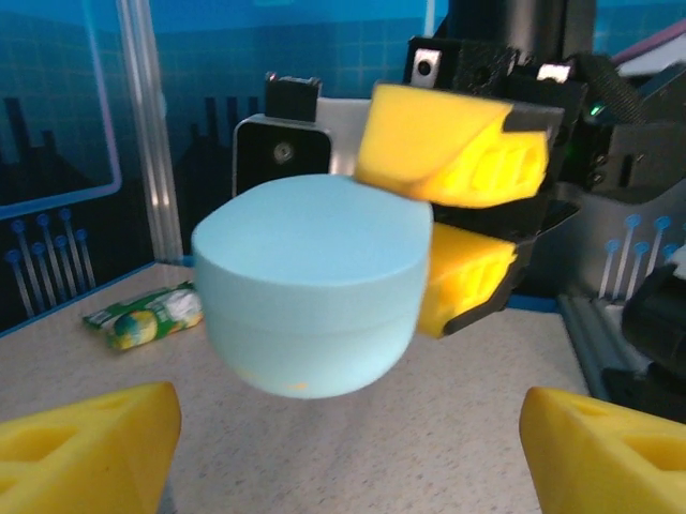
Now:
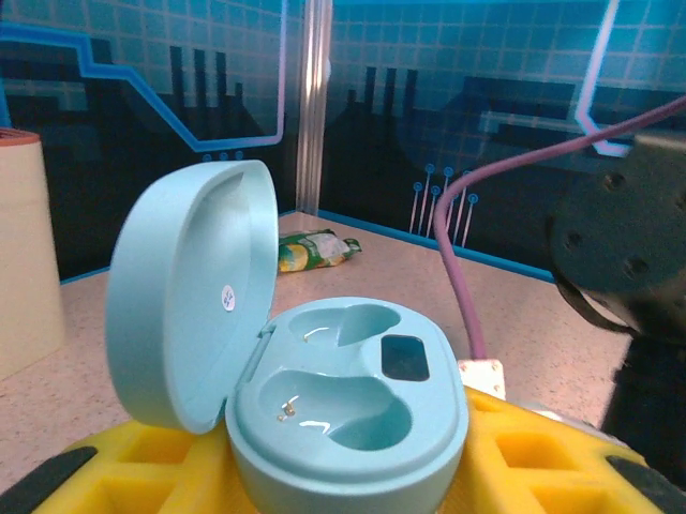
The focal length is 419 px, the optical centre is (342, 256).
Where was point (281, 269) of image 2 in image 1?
[122, 346]
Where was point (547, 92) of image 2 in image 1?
hidden
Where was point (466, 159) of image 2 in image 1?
hidden
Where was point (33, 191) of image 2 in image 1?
out of view
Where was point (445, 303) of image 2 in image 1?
hidden
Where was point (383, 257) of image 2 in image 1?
hidden
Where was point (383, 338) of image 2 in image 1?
moved
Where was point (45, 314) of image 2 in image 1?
out of view
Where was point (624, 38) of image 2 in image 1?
hidden
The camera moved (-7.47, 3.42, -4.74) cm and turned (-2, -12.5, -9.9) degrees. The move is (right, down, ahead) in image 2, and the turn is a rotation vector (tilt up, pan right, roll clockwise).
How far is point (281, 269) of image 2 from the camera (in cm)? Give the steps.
Match in image 1: (122, 346)
Lens distortion: small
With the camera's turn undone = (122, 346) rotated by (2, 12.5, 9.9) degrees = (219, 296)
Shift in x = 219 - 281 = -62 px
Pixels from centre = 219 - 342 = -123 px
Depth = (focal length * move right - pixels from centre * move ahead) / shift = (419 * (-7.47) - (-123) * (-4.74)) / (-62) = (-3129.93 - 583.02) / (-62) = -3712.95 / (-62) = 59.9 cm
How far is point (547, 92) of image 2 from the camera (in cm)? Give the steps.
Match in image 1: hidden, so can't triangulate
Depth ~ 65.5 cm
